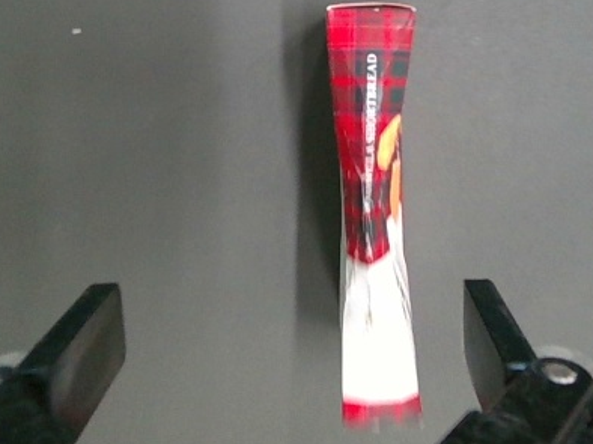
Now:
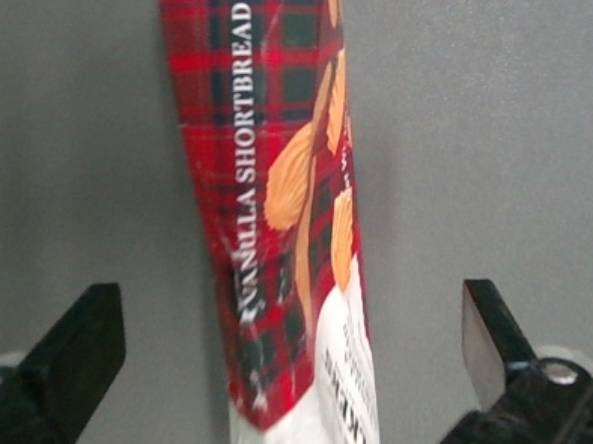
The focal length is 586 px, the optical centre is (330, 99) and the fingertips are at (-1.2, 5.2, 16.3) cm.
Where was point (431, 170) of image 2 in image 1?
[449, 150]
